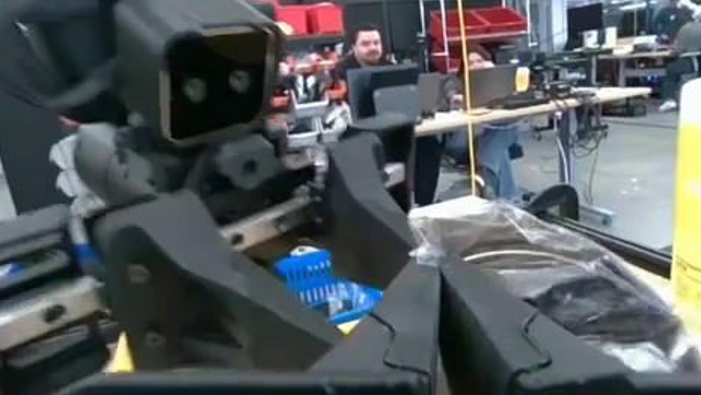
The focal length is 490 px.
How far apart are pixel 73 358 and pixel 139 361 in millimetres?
23

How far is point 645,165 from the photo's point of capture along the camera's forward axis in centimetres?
347.1

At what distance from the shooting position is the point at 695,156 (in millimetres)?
329

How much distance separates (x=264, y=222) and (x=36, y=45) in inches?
4.44

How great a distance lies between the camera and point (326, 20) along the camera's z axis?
83.67 inches

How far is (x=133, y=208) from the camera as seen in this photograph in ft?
0.463

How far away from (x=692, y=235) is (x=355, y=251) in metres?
0.296

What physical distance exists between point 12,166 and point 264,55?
11.751 ft

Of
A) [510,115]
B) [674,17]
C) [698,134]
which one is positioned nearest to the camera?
[698,134]

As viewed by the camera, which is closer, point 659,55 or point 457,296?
point 457,296

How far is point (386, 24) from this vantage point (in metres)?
4.412

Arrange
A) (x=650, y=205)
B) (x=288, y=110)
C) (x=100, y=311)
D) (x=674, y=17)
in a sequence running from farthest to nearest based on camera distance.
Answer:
1. (x=674, y=17)
2. (x=650, y=205)
3. (x=288, y=110)
4. (x=100, y=311)

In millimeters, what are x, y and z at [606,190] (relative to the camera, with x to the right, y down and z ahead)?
(1658, -44, 3043)

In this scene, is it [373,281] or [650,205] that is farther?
[650,205]

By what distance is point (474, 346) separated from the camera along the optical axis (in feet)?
0.241

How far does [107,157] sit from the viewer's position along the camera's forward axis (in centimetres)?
19.9

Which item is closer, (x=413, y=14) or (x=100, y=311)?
(x=100, y=311)

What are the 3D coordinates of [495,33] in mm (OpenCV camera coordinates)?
(1245, -1404, 4084)

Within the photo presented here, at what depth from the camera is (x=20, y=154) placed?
3.116 m

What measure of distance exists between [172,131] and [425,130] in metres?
2.004

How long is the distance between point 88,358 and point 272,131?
98 millimetres

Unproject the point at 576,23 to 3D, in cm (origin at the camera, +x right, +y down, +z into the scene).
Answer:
(209.9, -161.6, 434.9)

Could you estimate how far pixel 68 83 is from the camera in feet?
0.662
